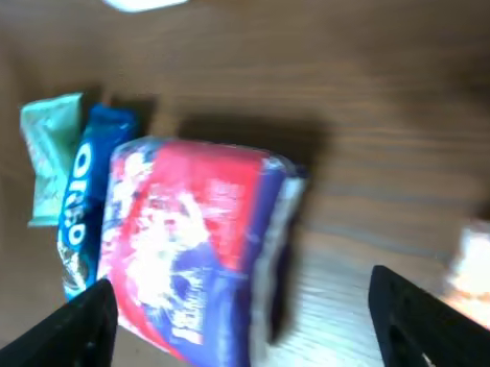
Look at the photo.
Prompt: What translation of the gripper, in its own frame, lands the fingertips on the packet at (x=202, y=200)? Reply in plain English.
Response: The fingertips will meet the packet at (x=202, y=200) after a gripper-frame move of 1.8 centimetres left, 2.1 centimetres down and 9.8 centimetres forward.

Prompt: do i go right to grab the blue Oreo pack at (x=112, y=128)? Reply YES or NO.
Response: NO.

